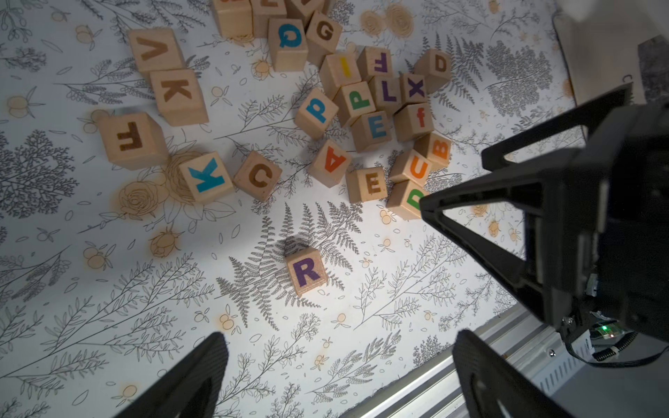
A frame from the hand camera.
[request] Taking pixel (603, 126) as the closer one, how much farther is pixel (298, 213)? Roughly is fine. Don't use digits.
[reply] Fourteen centimetres
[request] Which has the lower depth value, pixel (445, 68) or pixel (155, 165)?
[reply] Pixel (155, 165)
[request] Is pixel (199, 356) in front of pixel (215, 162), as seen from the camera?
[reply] Yes
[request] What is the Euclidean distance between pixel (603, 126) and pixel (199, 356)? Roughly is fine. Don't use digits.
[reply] Eighteen centimetres
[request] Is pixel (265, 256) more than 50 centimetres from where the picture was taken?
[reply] No
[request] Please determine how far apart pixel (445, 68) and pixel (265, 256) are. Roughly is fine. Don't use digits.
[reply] Twenty-eight centimetres
